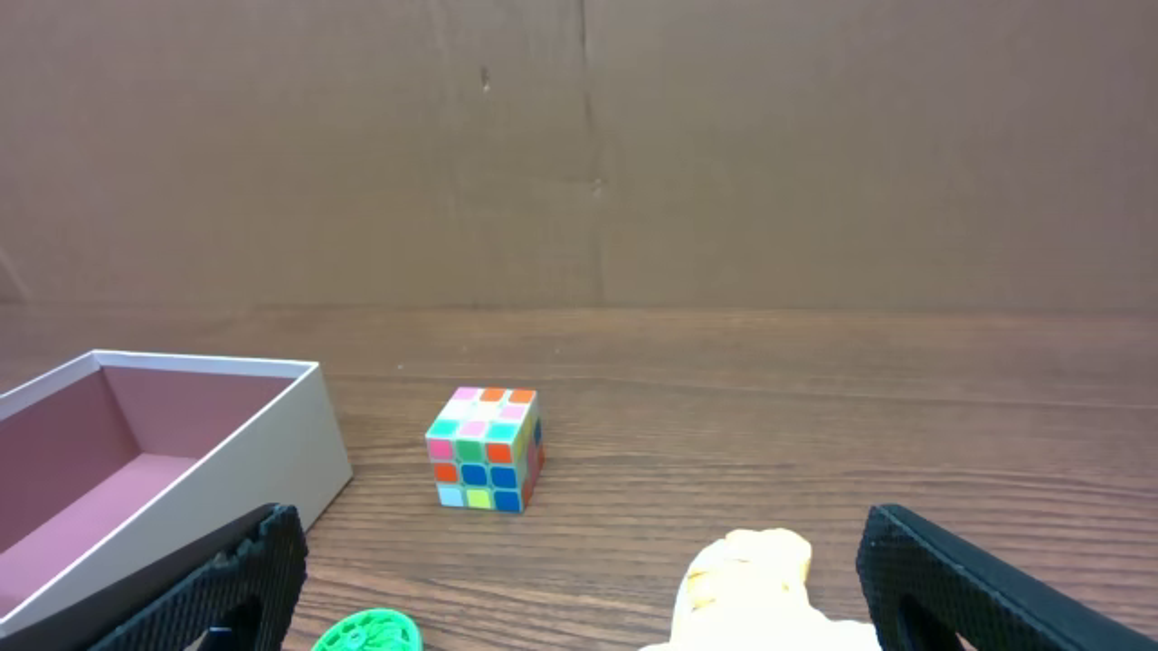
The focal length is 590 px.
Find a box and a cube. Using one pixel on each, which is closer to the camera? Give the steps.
Box: pixel (154, 442), depth ≈ 44.4 cm
Cube: pixel (484, 434), depth ≈ 35.0 cm
Comparison: 35.0 < 44.4
Closer: cube
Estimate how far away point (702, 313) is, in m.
0.607
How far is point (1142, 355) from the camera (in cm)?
47.2
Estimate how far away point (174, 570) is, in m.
0.069
